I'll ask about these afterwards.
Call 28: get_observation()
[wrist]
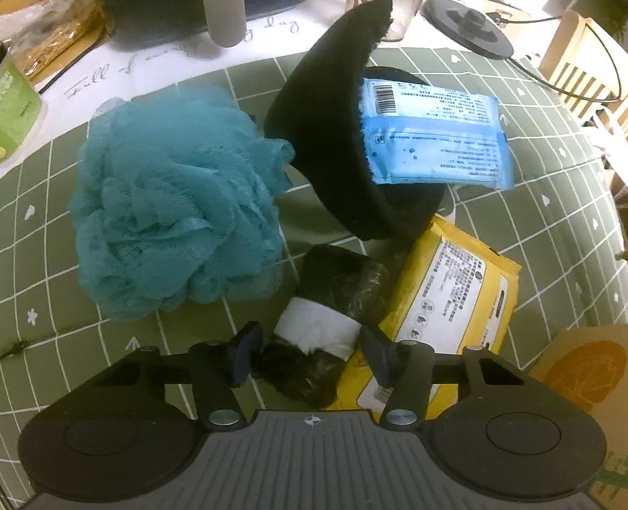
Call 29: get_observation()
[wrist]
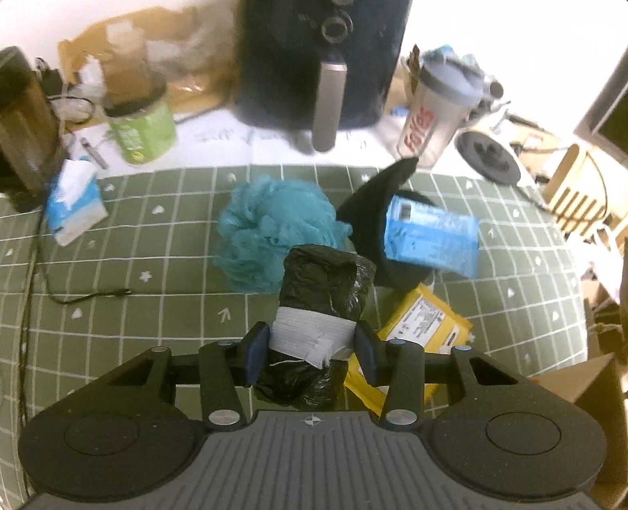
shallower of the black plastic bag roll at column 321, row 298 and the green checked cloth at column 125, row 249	black plastic bag roll
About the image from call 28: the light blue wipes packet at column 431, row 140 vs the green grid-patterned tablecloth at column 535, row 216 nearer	light blue wipes packet
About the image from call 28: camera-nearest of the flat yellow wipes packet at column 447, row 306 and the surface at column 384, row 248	flat yellow wipes packet at column 447, row 306
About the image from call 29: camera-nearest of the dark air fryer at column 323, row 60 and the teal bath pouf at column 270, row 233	teal bath pouf
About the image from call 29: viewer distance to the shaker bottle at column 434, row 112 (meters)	0.34
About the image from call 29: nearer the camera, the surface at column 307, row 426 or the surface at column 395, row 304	surface at column 307, row 426
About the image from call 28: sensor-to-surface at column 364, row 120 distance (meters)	0.18
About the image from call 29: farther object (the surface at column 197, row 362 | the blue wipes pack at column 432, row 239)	blue wipes pack at column 432, row 239
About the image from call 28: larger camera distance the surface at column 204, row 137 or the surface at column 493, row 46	surface at column 493, row 46
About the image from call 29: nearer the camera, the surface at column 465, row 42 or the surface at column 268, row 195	surface at column 268, row 195
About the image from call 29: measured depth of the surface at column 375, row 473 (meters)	0.04
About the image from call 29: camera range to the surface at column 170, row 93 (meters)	0.45
